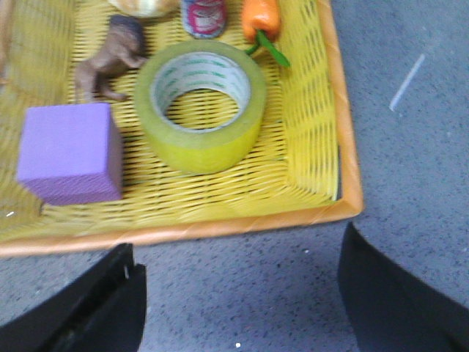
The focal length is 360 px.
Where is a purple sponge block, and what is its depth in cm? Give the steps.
Position in the image: (70, 148)
Endpoints: (66, 105), (72, 203)
Span in pixels = sqrt((72 - 66)**2 + (203 - 105)**2) = 98 px
True span ~ 7.9 cm
Depth = focal length * true span / span in pixels = 360 * 7.9 / 98 = 29.0 cm
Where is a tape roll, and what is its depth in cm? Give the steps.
Position in the image: (187, 66)
Endpoints: (200, 39), (200, 173)
Span in pixels = 173 - 39 = 134 px
True span ~ 12.2 cm
Depth = focal length * true span / span in pixels = 360 * 12.2 / 134 = 32.8 cm
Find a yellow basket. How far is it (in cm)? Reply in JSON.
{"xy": [287, 183], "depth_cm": 31.8}
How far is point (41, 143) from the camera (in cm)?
26.5
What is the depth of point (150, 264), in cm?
30.0
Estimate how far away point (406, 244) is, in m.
0.309
